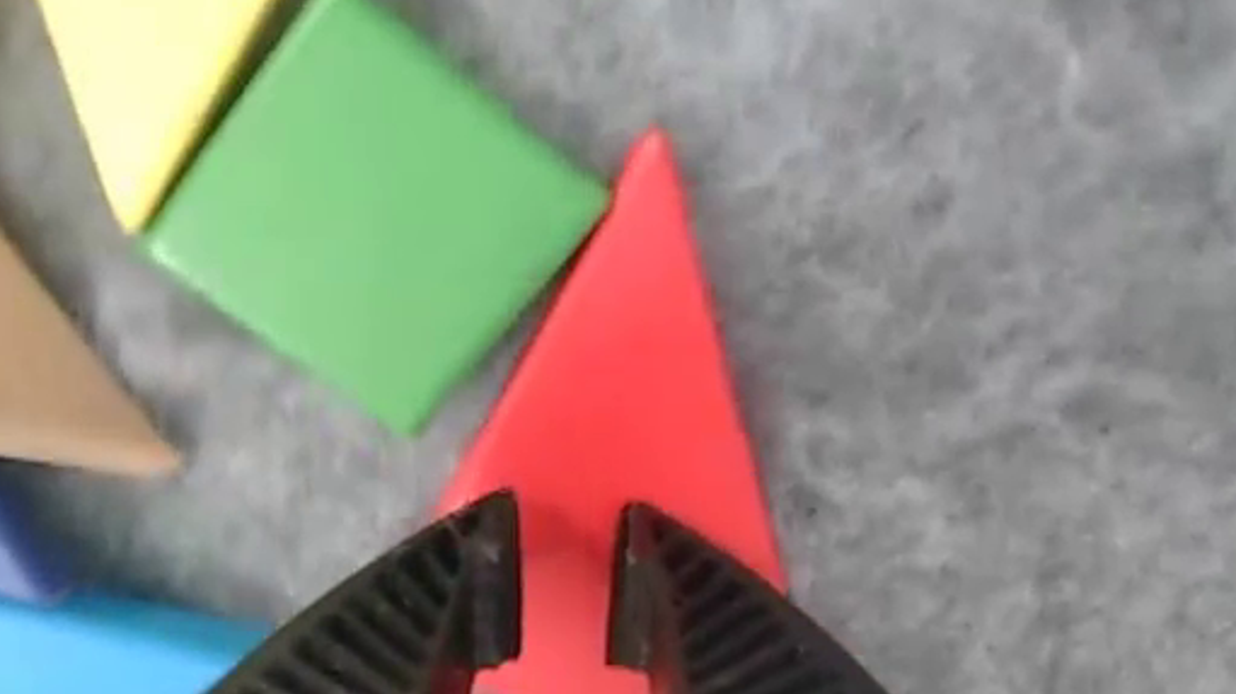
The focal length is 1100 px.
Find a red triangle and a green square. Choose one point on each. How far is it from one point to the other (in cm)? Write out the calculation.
Red triangle: pixel (615, 414), depth ≈ 12.5 cm
Green square: pixel (368, 211), depth ≈ 11.4 cm
Gap in the image plane ≈ 3.4 cm
Depth gap = 12.5 − 11.4 = 1.1 cm
Straight-line distance = √(gap in the image plane² + depth gap²) = √(3.4² + 1.1²) = 3.6 cm
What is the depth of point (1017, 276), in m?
0.12
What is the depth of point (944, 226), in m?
0.12
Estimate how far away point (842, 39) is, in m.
0.12
